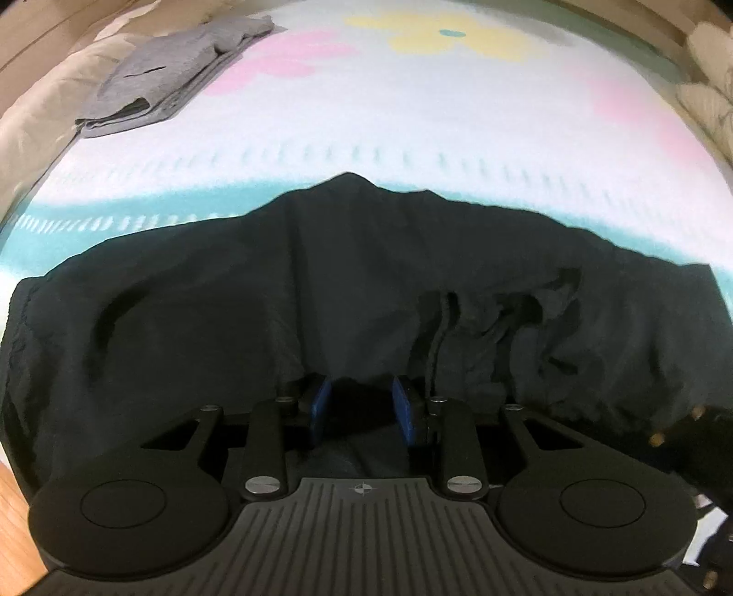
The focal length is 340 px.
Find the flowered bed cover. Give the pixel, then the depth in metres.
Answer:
(458,128), 0.289 metres

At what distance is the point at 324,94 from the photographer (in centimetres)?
31.7

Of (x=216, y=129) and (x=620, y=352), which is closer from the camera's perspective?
(x=620, y=352)

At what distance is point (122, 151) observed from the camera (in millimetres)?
290

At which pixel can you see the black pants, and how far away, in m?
(320, 293), 0.178 m

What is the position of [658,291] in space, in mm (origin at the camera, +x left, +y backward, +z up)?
(-199, -178, 15)

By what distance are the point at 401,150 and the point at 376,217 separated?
10.8 cm

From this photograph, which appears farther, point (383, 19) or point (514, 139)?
point (383, 19)

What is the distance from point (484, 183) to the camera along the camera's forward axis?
25.4cm

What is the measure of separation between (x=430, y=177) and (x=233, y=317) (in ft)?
0.598

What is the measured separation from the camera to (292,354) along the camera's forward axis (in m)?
0.161

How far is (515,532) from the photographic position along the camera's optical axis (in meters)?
0.048

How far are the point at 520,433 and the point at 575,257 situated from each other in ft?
0.522

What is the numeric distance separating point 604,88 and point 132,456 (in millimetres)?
680

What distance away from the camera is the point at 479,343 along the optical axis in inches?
6.43

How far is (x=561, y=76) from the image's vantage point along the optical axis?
1.240ft

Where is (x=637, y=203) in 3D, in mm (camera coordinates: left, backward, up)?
(-267, -258, 110)

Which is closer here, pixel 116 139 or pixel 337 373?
pixel 337 373

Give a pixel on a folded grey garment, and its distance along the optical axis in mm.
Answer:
(160, 87), 298 mm

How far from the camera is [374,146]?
0.273m
